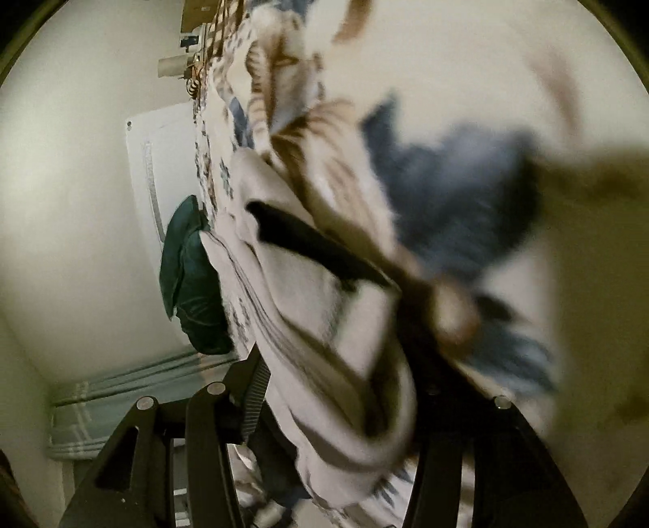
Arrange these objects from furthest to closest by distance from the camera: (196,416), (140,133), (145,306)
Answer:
1. (145,306)
2. (140,133)
3. (196,416)

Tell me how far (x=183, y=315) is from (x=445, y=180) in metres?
1.636

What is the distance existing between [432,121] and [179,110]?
210.2cm

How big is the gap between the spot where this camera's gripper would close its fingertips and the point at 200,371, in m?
2.503

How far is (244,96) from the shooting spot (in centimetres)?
16.1

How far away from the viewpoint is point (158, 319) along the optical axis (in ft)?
6.875

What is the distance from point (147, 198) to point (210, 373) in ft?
5.554

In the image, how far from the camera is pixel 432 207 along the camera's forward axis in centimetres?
7.5

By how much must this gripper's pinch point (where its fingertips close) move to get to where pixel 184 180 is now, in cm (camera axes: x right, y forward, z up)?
(-105.7, 151.6, 78.0)

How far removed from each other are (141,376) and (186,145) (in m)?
2.272

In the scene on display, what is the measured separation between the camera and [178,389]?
192.8cm

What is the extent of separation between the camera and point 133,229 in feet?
5.410

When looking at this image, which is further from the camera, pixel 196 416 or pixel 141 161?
pixel 141 161

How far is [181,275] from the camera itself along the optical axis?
4.532 feet

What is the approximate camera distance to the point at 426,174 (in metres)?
0.073

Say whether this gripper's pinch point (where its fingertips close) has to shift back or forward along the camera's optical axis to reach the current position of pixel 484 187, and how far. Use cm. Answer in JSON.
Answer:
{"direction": "back", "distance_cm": 7.2}

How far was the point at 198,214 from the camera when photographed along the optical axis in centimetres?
135.8

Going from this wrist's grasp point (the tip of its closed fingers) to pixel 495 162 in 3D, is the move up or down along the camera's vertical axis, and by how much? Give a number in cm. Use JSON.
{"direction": "up", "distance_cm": 6.8}

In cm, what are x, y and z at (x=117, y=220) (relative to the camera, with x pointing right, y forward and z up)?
(-169.2, 153.9, 46.2)

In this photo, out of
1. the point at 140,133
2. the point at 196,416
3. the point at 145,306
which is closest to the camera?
the point at 196,416

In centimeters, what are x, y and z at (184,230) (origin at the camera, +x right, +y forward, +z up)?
(-83.7, 137.4, 28.3)

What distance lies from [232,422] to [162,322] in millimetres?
2614

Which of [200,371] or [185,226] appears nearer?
[185,226]

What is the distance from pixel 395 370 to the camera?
77 millimetres

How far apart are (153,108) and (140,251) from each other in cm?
121.9

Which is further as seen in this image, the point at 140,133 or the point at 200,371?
the point at 200,371

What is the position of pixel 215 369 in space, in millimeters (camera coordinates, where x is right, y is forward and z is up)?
(-1012, 2174, -916)
